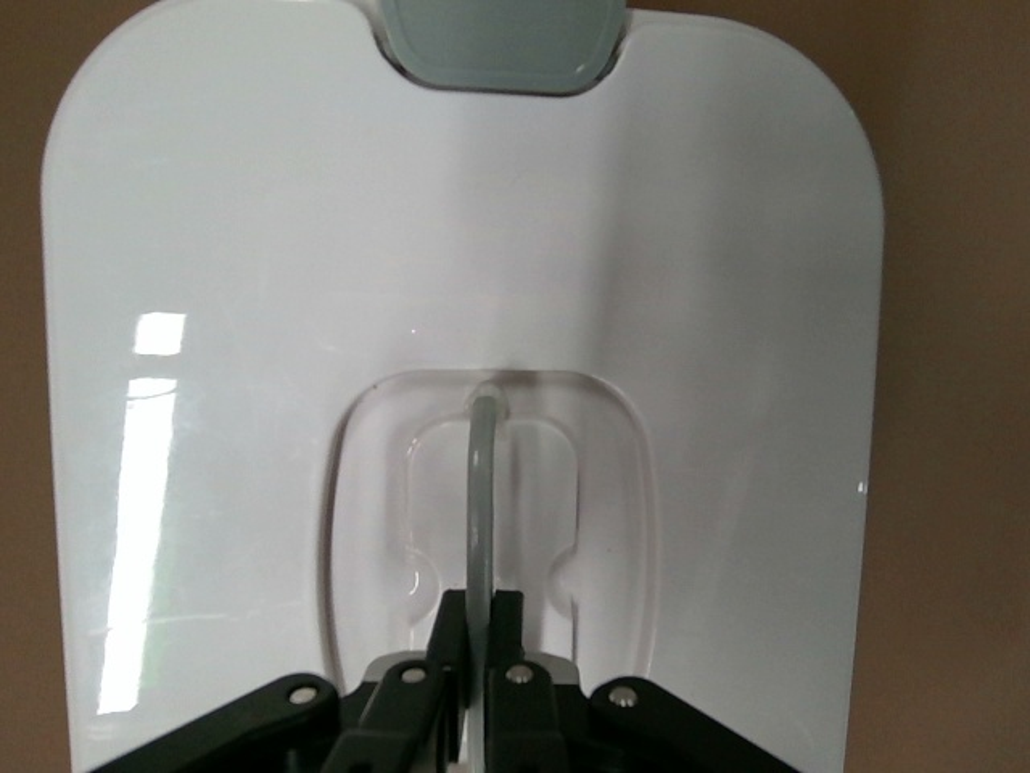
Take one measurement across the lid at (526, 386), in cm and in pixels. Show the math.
Physical size: about 29.8 cm
Opposite edges: (50, 386), (873, 386)
Apparent size = 873 - 50 = 823 px
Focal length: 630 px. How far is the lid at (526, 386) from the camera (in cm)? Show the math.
Depth = focal length * physical size / apparent size = 630 * 29.8 / 823 = 22.8 cm
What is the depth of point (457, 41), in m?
0.199
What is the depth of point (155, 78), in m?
0.201
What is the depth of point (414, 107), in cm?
20.6
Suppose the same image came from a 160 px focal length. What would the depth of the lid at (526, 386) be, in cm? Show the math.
Depth = focal length * physical size / apparent size = 160 * 29.8 / 823 = 5.8 cm
